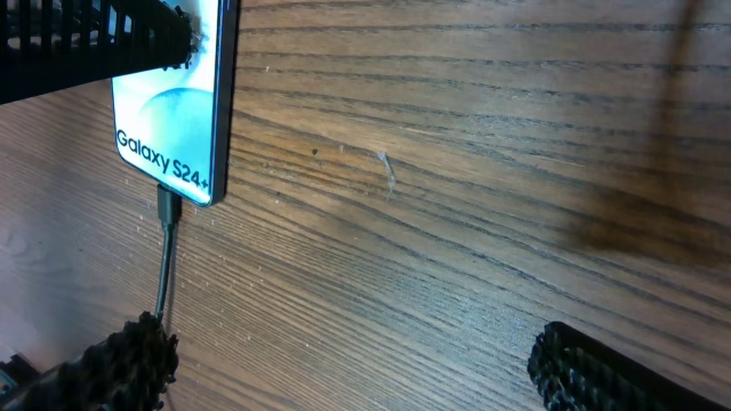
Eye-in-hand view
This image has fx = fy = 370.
**After going 6.9 cm forward, am I still short of the phone @ [171, 102]?**
yes

**In this wrist-cam shot, is the phone @ [171, 102] on the left or the right side of the fingers?**
left

